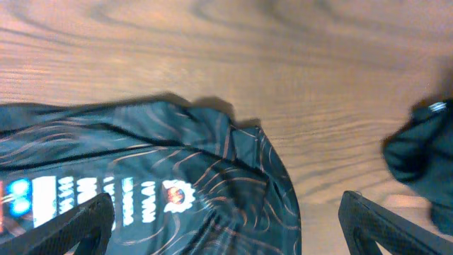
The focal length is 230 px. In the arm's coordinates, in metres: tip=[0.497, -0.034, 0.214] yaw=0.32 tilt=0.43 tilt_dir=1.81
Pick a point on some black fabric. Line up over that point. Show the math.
Black fabric: at (419, 148)
Spot straight below the gripper: (219, 153)
Error right in the picture ≈ 0.263 m
Error up in the picture ≈ 0.009 m
Picture right, in the arm's axes = (cos(yaw), sin(yaw)) = (cos(0.32), sin(0.32)) = (0.949, 0.315)
Picture up, in the arm's axes = (-sin(yaw), cos(yaw)) = (-0.315, 0.949)
Move = error right × picture right + error up × picture up = 0.263 × (0.949, 0.315) + 0.009 × (-0.315, 0.949) = (0.247, 0.091) m
Goal = tip + move = (0.497, -0.034) + (0.247, 0.091) = (0.744, 0.057) m
Distance to move = √(0.247² + 0.091²) = 0.263 m
Lined up already (within 0.02 m)? 0.263 ≥ 0.02, so no
